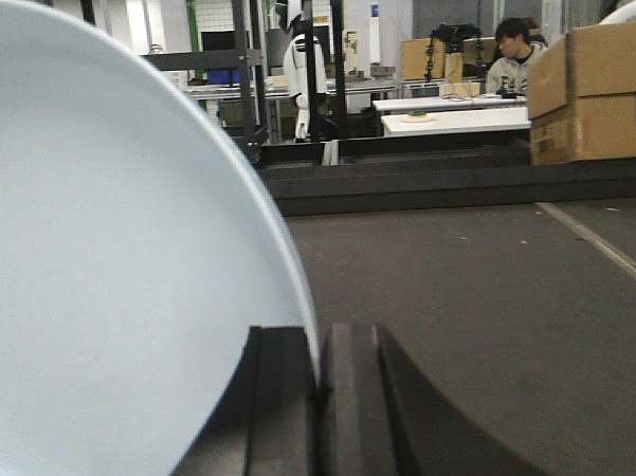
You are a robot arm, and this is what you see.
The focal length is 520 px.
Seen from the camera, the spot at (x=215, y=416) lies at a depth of 8.2 cm.
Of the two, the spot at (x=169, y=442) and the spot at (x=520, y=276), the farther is the spot at (x=520, y=276).
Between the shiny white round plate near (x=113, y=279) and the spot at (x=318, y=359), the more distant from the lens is the shiny white round plate near (x=113, y=279).
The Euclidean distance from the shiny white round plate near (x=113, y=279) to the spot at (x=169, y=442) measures 4.8 cm.
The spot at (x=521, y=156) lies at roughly 135.3 cm from the camera.
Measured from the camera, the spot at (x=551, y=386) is 55.9 cm away.
